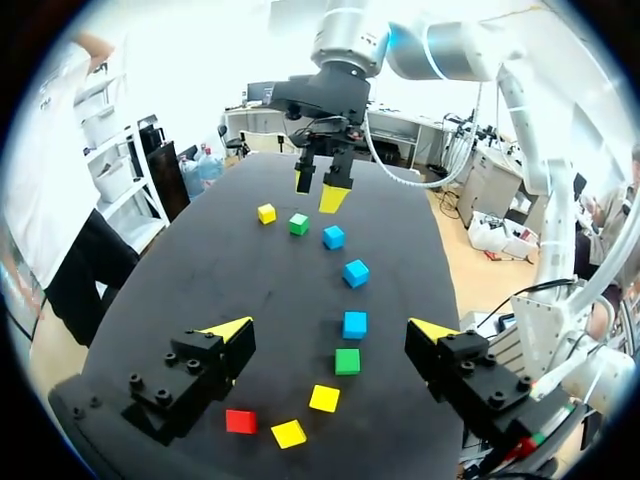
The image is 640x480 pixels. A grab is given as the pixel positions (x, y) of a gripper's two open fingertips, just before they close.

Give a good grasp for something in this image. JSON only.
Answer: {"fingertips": [[337, 268], [373, 283]]}

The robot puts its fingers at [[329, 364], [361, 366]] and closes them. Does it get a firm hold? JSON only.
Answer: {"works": true}

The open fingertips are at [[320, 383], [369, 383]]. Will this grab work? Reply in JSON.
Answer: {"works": false, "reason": "misses"}

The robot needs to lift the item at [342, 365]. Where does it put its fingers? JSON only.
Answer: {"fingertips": [[326, 362], [364, 364]]}

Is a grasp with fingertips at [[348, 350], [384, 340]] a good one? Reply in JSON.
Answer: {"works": false, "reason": "misses"}

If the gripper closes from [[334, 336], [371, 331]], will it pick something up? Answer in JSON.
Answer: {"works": true}

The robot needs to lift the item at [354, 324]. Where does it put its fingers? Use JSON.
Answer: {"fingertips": [[335, 328], [369, 328]]}

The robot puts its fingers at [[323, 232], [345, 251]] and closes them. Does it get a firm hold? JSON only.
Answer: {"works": true}

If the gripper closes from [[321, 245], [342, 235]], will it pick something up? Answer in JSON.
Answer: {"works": true}

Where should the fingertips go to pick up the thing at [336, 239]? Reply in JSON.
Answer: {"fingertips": [[319, 231], [341, 254]]}

